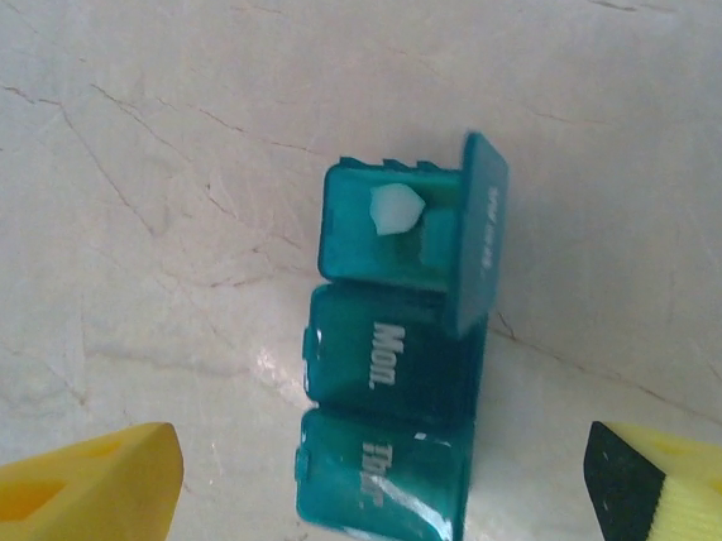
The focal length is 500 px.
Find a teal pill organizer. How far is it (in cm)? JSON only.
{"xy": [383, 480], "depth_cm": 11.0}
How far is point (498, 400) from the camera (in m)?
0.125
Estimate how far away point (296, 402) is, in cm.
14.4
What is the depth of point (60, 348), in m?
0.174
